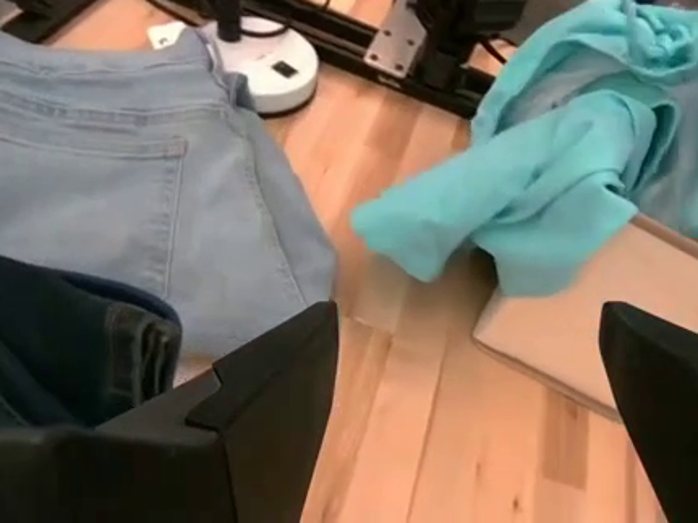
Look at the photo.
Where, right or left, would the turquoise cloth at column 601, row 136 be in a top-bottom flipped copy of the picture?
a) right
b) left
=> a) right
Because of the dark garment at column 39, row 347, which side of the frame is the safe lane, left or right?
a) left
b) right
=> b) right
